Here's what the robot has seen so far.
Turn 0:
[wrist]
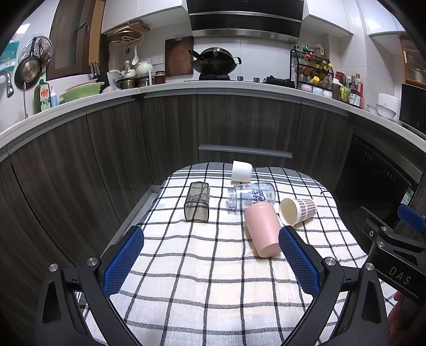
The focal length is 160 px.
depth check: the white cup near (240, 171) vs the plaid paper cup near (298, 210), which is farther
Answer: the white cup
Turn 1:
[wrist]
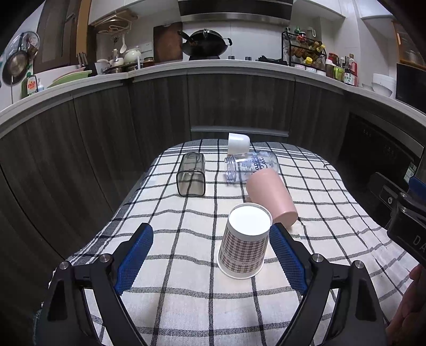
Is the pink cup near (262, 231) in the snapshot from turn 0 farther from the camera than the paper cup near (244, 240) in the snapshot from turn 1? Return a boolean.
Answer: true
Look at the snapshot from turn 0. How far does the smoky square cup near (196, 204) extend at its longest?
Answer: roughly 4.1 inches
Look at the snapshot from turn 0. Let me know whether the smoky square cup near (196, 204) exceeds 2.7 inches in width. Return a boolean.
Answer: false
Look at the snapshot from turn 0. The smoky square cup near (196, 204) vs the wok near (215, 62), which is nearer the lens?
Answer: the smoky square cup
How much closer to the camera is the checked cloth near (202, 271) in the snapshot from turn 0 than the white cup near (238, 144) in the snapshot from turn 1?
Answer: 7.3 inches
